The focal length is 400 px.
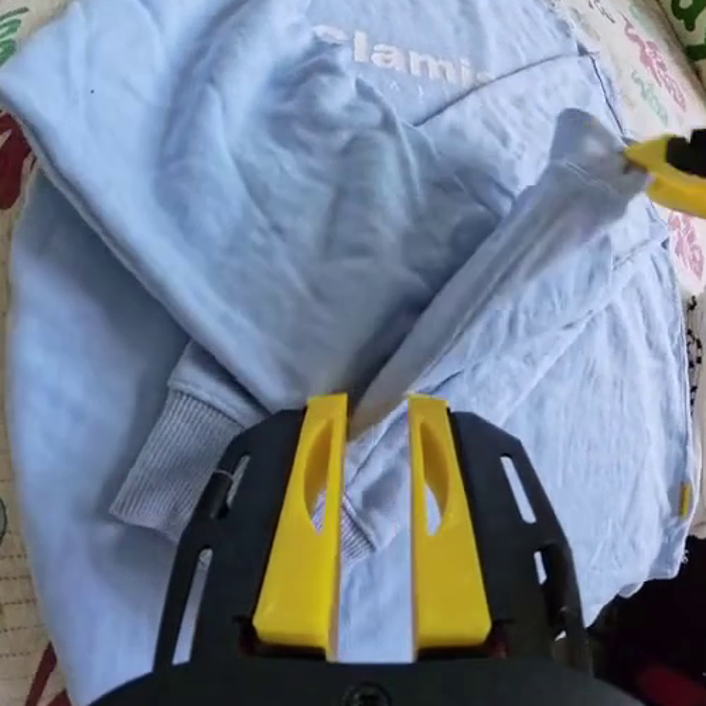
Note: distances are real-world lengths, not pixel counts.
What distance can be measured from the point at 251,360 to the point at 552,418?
204 millimetres

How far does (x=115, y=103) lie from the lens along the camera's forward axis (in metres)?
0.148

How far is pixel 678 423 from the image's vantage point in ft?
1.120

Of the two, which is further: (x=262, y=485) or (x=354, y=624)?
(x=354, y=624)

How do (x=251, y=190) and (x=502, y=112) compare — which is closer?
(x=251, y=190)

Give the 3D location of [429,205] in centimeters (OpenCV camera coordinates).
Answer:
(4.3, -8.5, 21.8)

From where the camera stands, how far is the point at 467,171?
239 millimetres

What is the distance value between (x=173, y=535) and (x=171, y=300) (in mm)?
96

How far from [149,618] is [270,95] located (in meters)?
0.266

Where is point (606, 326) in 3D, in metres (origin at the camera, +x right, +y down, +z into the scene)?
(0.207, -0.026, 0.286)

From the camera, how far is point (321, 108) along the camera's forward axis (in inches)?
7.86

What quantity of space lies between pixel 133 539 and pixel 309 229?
0.161m

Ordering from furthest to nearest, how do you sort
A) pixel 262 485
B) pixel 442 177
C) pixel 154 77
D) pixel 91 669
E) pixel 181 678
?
pixel 442 177 → pixel 154 77 → pixel 91 669 → pixel 262 485 → pixel 181 678

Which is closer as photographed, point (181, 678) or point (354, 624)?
point (181, 678)

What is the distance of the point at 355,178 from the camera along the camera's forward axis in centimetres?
19.9

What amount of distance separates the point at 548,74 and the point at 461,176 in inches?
8.22

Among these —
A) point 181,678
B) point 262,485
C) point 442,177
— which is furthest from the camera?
point 442,177

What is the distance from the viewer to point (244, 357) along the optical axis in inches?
6.17

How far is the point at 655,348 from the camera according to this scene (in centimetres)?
33.0

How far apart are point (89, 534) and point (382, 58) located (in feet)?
1.059

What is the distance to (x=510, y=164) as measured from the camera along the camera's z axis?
25.9cm

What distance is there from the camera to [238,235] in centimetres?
17.5

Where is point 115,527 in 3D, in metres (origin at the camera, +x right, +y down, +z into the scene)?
(-0.103, 0.071, 0.142)
